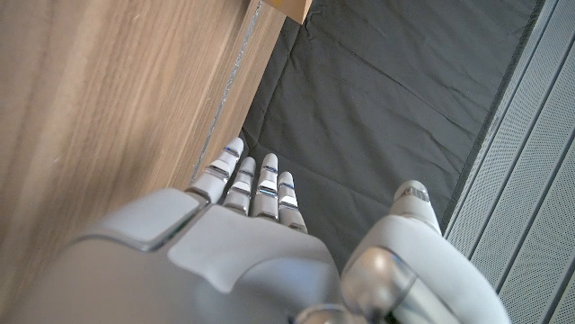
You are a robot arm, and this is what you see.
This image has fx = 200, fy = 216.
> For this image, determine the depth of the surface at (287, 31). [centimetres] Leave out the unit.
62.2
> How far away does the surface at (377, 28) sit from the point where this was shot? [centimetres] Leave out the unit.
66.0
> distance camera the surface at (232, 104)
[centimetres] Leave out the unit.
41.7
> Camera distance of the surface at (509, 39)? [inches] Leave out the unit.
28.8
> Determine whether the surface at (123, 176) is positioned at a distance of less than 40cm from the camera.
Yes
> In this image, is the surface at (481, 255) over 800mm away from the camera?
Yes
